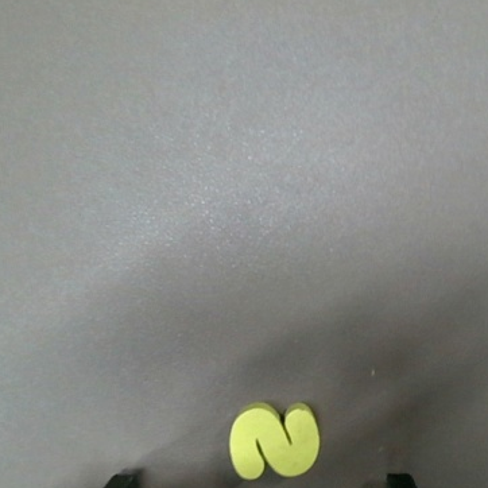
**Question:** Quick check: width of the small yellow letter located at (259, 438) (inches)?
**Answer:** Looks like 0.7 inches.

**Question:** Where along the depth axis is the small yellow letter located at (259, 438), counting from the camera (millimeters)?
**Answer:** Looks like 148 millimeters.

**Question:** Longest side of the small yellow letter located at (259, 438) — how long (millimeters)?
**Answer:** I make the small yellow letter located at (259, 438) about 25 millimeters.

